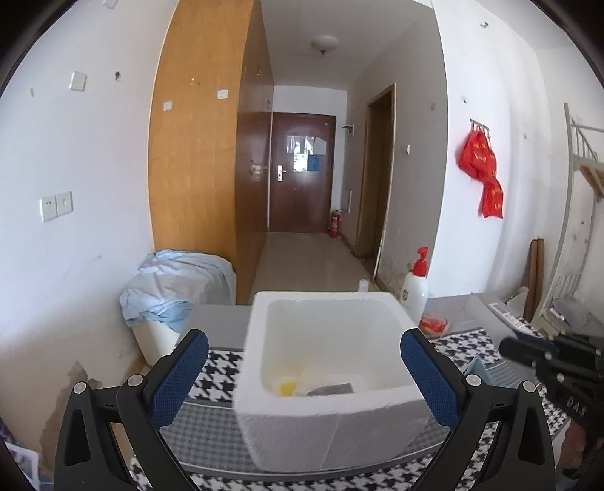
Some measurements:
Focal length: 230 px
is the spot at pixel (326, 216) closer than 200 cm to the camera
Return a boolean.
false
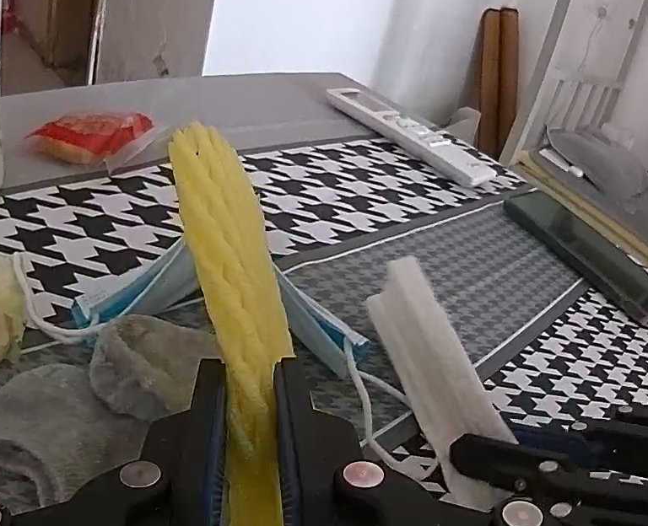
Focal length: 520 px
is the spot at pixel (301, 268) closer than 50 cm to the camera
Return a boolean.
true
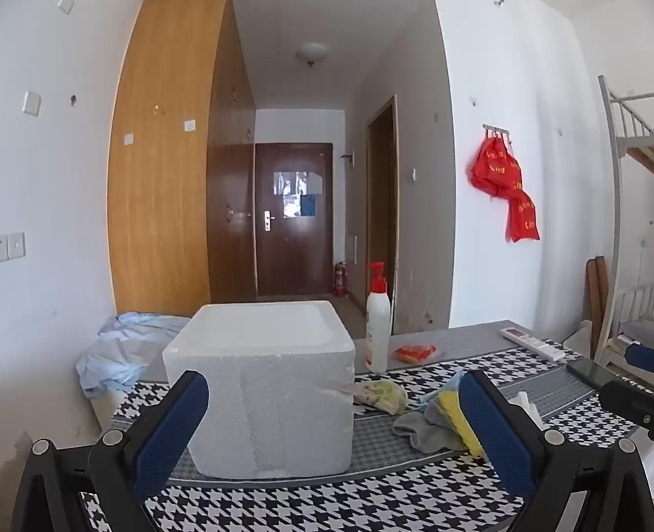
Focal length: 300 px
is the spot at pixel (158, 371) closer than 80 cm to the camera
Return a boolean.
true
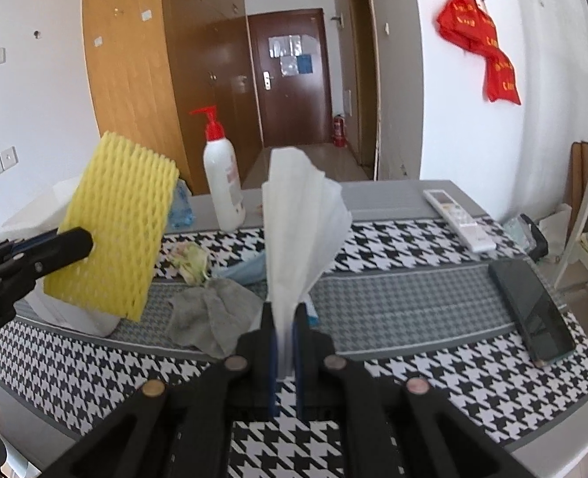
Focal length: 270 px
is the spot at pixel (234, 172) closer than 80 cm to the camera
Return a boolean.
true
